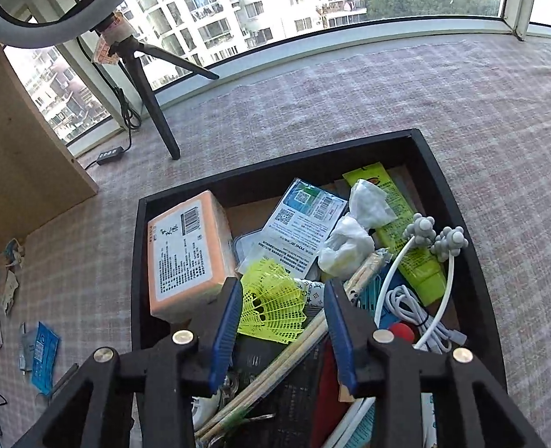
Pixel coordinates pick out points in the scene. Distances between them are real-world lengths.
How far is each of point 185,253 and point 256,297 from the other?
0.081m

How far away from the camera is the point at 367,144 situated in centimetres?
25.3

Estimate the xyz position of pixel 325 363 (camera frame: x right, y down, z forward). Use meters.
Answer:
(0.034, 0.098, 0.173)

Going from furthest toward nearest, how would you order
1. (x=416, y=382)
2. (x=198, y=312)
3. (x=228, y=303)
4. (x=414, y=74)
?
(x=414, y=74), (x=198, y=312), (x=228, y=303), (x=416, y=382)

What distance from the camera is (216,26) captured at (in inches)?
14.49

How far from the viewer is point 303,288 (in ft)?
0.697

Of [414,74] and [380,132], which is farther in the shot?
[414,74]

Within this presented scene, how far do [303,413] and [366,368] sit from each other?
0.128m

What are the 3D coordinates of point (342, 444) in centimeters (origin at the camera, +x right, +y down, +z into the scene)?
(4.8, 16.5, 15.1)

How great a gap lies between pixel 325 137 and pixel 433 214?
0.163 metres

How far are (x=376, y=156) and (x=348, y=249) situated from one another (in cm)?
11.6

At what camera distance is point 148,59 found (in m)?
0.381

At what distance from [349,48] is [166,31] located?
320 mm

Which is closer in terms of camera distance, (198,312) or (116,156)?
(198,312)

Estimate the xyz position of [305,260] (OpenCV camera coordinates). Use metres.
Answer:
(0.026, 0.031, 0.231)

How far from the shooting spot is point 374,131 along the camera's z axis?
12.25 inches

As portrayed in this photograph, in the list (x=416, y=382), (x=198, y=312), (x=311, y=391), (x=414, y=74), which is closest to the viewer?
(x=416, y=382)

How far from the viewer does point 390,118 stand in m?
0.315

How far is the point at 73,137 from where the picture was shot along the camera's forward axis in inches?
17.98

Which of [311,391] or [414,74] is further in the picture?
[414,74]

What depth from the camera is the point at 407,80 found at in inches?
13.28

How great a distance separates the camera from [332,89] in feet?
1.184

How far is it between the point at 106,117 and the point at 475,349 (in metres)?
0.661
